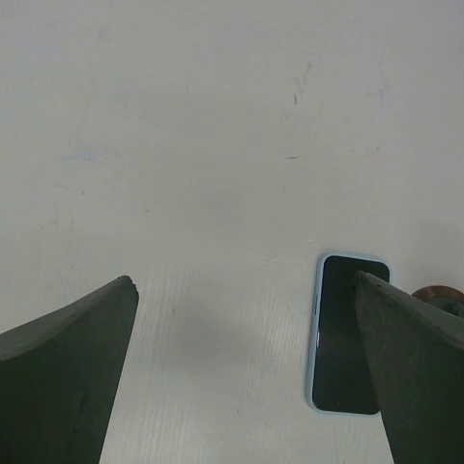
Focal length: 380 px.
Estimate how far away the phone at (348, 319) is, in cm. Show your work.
Actual size ≈ 14.8 cm
Opposite edges: (340, 412), (355, 254)
Apparent size = sqrt((355 - 340)^2 + (412 - 254)^2) = 159 px
Depth = focal length * actual size / apparent size = 380 * 14.8 / 159 = 35.4 cm
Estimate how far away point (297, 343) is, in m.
0.360
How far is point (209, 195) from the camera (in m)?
0.376
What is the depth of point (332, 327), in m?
0.355
